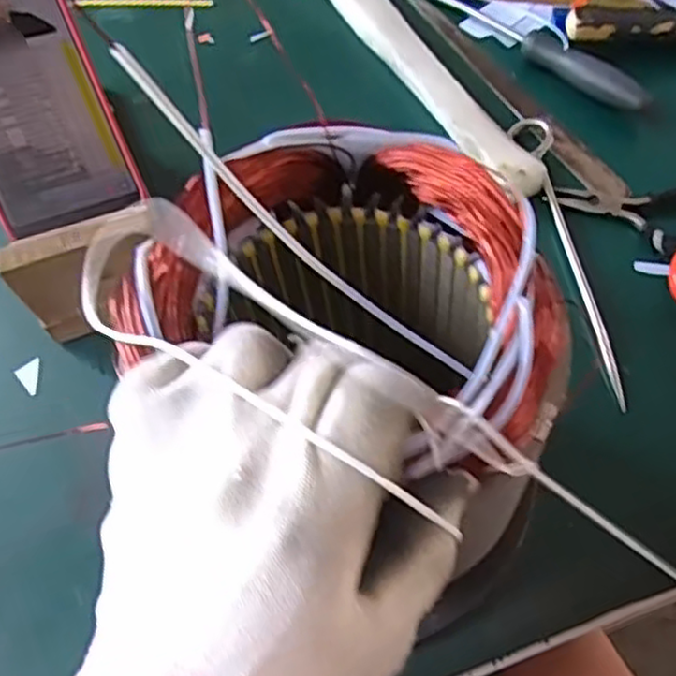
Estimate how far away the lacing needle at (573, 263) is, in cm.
43.7
